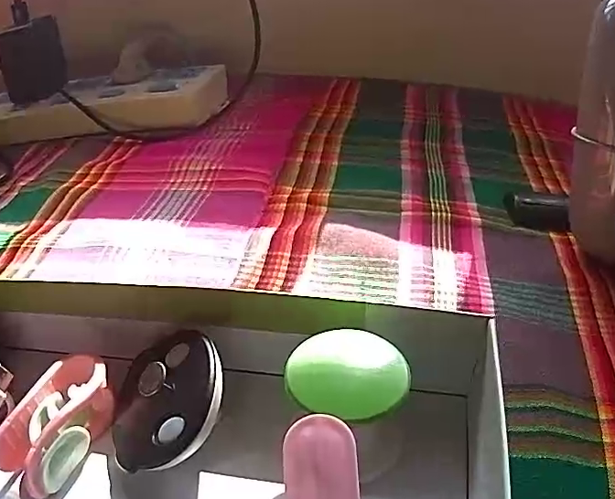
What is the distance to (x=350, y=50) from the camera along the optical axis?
0.465 meters

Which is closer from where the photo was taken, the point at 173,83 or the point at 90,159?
the point at 90,159

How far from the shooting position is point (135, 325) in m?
0.184

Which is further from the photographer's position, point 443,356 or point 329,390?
point 443,356

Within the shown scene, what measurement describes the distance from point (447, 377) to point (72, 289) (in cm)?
12.9

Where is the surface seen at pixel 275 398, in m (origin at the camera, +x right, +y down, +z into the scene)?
(-0.011, 0.048, 0.177)

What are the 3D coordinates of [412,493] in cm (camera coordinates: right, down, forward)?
(3.0, 6.8, 14.7)

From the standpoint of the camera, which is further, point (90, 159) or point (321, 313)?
point (90, 159)

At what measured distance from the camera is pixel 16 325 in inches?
7.61

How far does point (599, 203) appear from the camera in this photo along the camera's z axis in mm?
227

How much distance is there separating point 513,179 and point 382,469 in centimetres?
22.0

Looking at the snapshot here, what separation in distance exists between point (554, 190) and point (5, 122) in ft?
1.297

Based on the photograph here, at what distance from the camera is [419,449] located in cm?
16.0

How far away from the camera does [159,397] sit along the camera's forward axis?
0.519 ft

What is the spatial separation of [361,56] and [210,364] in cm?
37.6

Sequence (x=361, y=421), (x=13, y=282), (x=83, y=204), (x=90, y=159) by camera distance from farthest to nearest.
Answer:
(x=90, y=159) > (x=83, y=204) > (x=13, y=282) > (x=361, y=421)

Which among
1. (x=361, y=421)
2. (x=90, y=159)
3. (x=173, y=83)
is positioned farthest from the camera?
(x=173, y=83)

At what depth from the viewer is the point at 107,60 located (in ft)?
1.624

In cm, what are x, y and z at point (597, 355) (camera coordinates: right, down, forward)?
(11.2, 3.6, 19.5)

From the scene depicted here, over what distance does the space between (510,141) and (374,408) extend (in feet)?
0.943

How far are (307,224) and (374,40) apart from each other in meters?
0.259

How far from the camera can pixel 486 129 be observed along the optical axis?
38.4 centimetres

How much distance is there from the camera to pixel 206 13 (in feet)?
1.516
